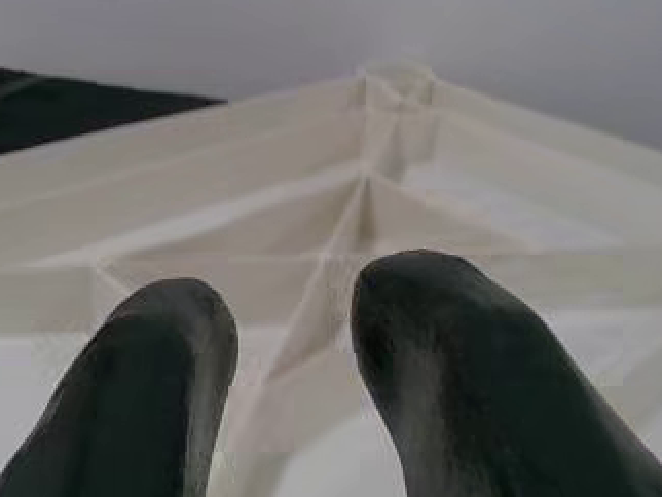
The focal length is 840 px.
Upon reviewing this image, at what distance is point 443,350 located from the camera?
76 mm

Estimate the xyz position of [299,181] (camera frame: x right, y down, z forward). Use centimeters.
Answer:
(-1.7, -3.5, 44.0)

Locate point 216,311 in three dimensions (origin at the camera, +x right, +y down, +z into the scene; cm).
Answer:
(-1.2, 0.7, 8.9)

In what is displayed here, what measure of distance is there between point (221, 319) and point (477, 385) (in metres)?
0.03

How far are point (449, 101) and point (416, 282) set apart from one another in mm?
406

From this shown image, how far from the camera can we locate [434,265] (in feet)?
0.30

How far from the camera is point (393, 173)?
0.46 metres

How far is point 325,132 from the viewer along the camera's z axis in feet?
1.53

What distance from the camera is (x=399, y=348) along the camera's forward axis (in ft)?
0.29

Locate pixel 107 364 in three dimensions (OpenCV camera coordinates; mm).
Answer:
(-19, 10, 71)

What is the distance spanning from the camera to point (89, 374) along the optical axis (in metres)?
0.07

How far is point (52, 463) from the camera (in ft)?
0.21

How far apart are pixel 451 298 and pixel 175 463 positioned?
0.105 feet

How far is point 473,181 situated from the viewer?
0.45 metres

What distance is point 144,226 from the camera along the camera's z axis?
365 millimetres
